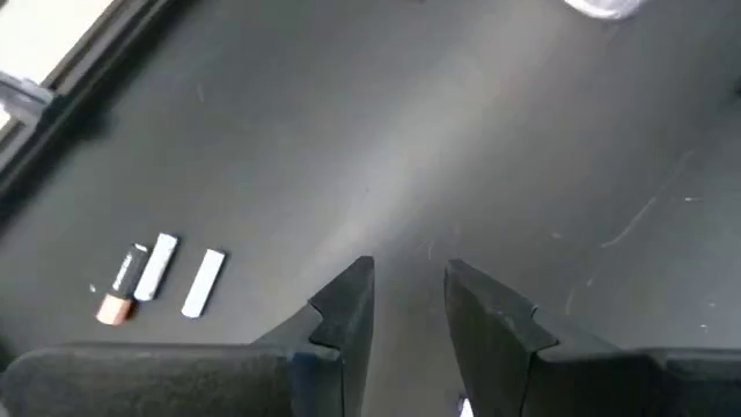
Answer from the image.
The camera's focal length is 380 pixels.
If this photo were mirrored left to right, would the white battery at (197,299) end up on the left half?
No.
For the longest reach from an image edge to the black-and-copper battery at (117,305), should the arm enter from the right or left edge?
Right.
